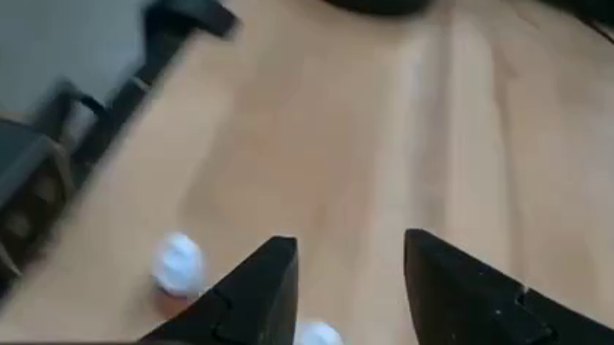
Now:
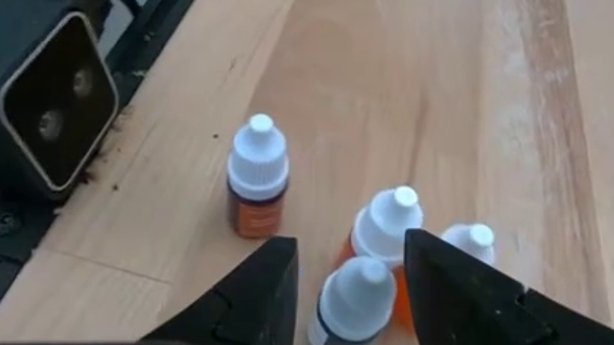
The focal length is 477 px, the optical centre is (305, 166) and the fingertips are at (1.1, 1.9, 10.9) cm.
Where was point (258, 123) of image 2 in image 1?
[177, 240]
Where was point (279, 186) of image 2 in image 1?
[191, 283]
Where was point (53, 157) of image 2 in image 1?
[15, 245]
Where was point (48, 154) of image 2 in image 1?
[12, 243]
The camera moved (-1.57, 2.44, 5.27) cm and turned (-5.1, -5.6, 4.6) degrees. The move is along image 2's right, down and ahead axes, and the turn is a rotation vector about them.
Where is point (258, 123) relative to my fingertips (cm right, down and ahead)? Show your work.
Match in image 1: (177, 240)
Lens distortion: small
Without the rotation = (177, 240) rotated by (5.1, 5.6, -4.6) degrees = (231, 204)
Shift in y = 204 - 123 = 81 px
Pixels from centre = 204 - 166 = 38 px
Depth = (focal length · move down - pixels from centre · move ahead) / shift = (477 · 2.44 - 38 · 5.27) / 81 = (1163.88 - 200.26) / 81 = 963.62 / 81 = 11.9 cm
Right of the camera = (x - centre x) · depth / focal length = (258 - 305) · 11.9 / 477 = -1.2 cm
Down from the camera = (y - centre y) · depth / focal length = (123 - 166) · 11.9 / 477 = -1.1 cm
Offset = (right, down, depth) - fingertips = (-1.2, -1.1, 11.9) - (1.1, 1.9, 10.9) = (-2.3, -3.0, 1.0) cm
Between the fingers? no
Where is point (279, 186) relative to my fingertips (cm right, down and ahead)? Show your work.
Match in image 1: (191, 283)
Lens distortion: small
Without the rotation = (191, 283) rotated by (5.1, 5.6, -4.6) degrees = (249, 244)
Shift in y = 244 - 186 = 58 px
Pixels from centre = 244 - 166 = 78 px
Depth = (focal length · move down - pixels from centre · move ahead) / shift = (477 · 2.44 - 78 · 5.27) / 58 = (1163.88 - 411.06) / 58 = 752.82 / 58 = 13.0 cm
Right of the camera = (x - centre x) · depth / focal length = (279 - 305) · 13.0 / 477 = -0.7 cm
Down from the camera = (y - centre y) · depth / focal length = (186 - 166) · 13.0 / 477 = 0.5 cm
Offset = (right, down, depth) - fingertips = (-0.7, 0.5, 13.0) - (1.1, 1.9, 10.9) = (-1.8, -1.4, 2.1) cm
Between the fingers? no
